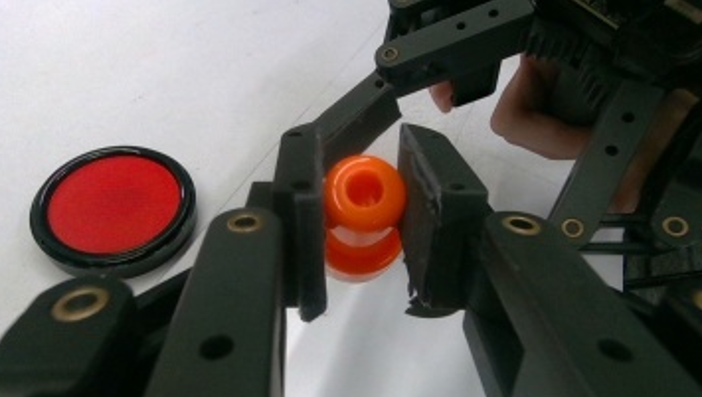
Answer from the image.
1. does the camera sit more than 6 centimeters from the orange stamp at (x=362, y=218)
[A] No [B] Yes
[B] Yes
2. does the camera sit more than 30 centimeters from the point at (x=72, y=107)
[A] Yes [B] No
[B] No
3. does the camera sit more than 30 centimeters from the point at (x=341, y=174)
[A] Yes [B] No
[B] No
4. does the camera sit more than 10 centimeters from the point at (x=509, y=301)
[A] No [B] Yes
[A] No
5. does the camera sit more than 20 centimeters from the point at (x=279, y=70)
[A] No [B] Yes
[B] Yes
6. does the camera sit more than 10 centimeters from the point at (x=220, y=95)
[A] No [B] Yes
[B] Yes
